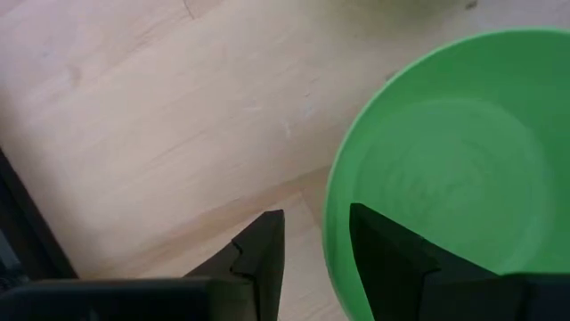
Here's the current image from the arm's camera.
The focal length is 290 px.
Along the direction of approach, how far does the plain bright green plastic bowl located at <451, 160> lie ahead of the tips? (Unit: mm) roughly 27 millimetres
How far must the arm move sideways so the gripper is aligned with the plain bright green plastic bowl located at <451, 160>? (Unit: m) right by 0.065 metres
